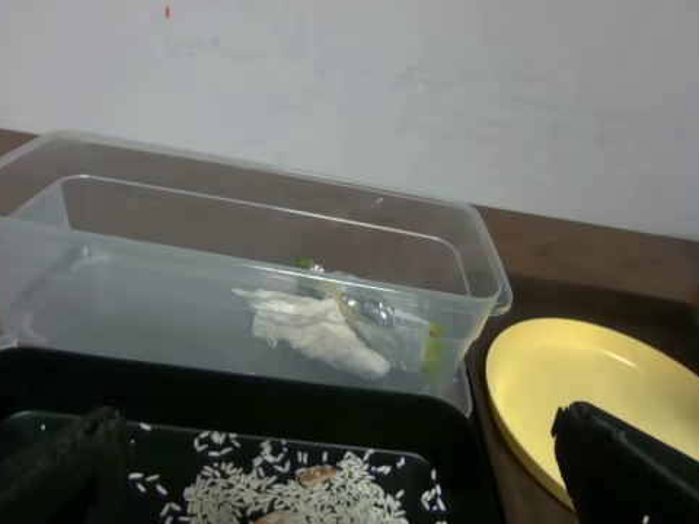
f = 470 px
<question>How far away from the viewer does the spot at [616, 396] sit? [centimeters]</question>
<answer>35.2 centimeters</answer>
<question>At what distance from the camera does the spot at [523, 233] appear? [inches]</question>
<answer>22.7 inches</answer>
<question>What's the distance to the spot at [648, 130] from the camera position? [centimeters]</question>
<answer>57.0 centimeters</answer>
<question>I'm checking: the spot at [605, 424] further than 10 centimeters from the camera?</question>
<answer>no</answer>
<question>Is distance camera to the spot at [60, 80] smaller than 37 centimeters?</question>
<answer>no</answer>
